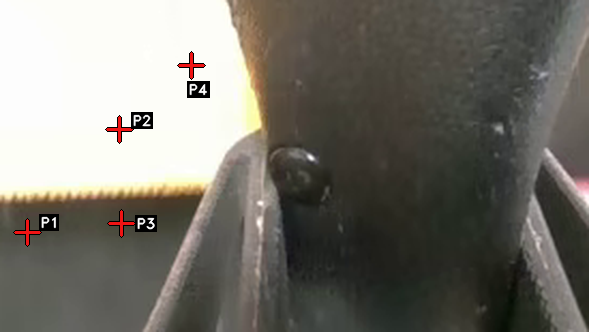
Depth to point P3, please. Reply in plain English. That's 10.4 inches.
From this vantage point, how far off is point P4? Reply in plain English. The camera is 10.6 inches from point P4.
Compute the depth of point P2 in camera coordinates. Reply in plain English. It's about 10.2 inches away.
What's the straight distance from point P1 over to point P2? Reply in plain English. The distance is about 1.9 inches.
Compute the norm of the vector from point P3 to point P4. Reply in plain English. Somewhere around 2.6 inches.
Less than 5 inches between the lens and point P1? no
